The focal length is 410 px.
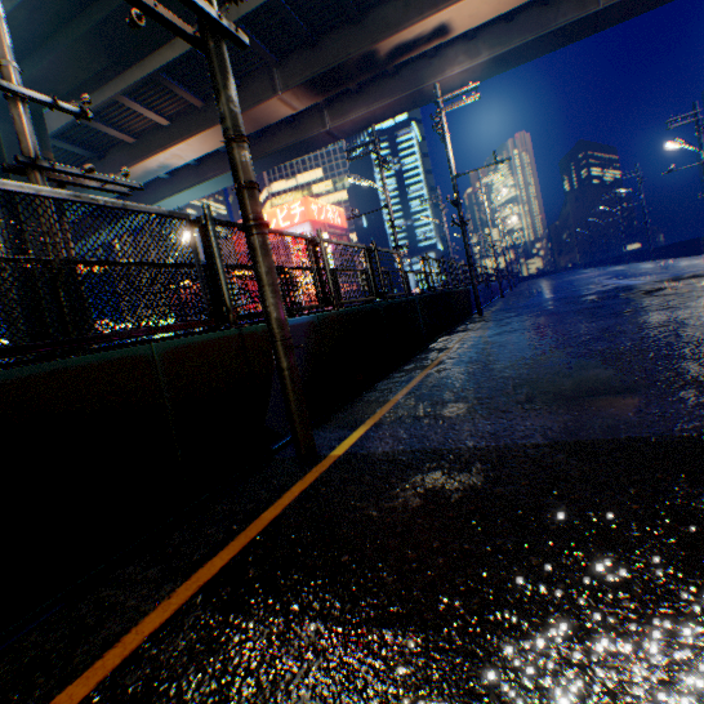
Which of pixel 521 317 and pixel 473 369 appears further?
pixel 521 317

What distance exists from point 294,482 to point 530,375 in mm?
3433

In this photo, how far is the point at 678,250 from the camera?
1383 inches

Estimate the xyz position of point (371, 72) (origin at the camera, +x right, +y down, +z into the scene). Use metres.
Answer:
(0.96, -13.66, 19.81)

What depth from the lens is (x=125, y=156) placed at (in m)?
24.2

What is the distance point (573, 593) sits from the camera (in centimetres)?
166

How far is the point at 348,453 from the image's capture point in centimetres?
385

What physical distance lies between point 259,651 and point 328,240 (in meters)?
6.22

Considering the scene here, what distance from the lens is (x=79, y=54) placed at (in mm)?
14690

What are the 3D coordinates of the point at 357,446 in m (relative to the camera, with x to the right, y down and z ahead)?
(0.05, 0.90, 3.98)

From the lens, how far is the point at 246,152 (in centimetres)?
370

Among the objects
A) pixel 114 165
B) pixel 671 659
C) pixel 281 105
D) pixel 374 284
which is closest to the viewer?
pixel 671 659

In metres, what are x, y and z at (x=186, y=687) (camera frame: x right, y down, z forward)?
(-0.63, 1.27, 1.59)

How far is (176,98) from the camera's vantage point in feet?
68.8

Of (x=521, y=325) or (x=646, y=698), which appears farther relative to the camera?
(x=521, y=325)

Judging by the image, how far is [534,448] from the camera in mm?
3098

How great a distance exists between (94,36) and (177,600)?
19.0 meters

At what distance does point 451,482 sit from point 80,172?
20.7 ft

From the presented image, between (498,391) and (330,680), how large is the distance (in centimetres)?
391

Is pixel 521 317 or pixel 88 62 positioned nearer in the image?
pixel 521 317

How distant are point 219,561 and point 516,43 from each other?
85.8ft

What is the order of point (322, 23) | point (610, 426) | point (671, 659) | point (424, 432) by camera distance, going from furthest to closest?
point (322, 23), point (424, 432), point (610, 426), point (671, 659)

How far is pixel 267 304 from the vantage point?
3.79 metres
